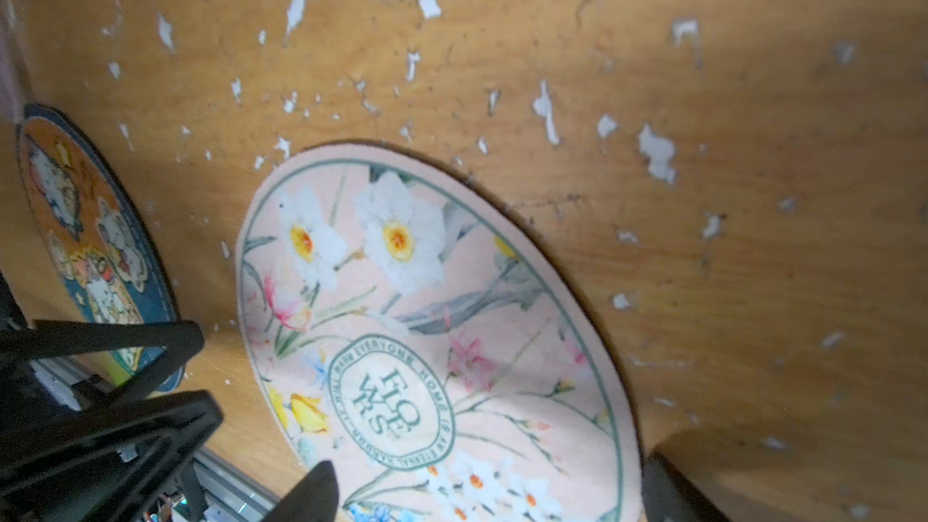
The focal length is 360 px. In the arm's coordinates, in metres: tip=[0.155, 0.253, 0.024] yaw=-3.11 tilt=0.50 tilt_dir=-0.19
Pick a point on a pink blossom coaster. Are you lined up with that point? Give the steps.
Pink blossom coaster: pixel (435, 371)
Spot straight below the gripper: (509, 429)
Gap right in the picture ~ -0.027 m
Gap up in the picture ~ 0.011 m
Picture right, in the arm's axes = (cos(yaw), sin(yaw)) = (cos(-3.11), sin(-3.11)) = (-1.000, -0.032)
Picture up, in the arm's axes = (-sin(yaw), cos(yaw)) = (0.032, -1.000)
Move = gap right * picture right + gap up * picture up = -0.027 * (-1.000, -0.032) + 0.011 * (0.032, -1.000) = (0.027, -0.010) m
Goal = tip + move = (0.155, 0.253) + (0.027, -0.010) = (0.182, 0.243) m
Distance to move = sqrt(0.027**2 + (-0.010)**2) = 0.029 m
Lined up (within 0.02 m)? 0.029 >= 0.02, so no
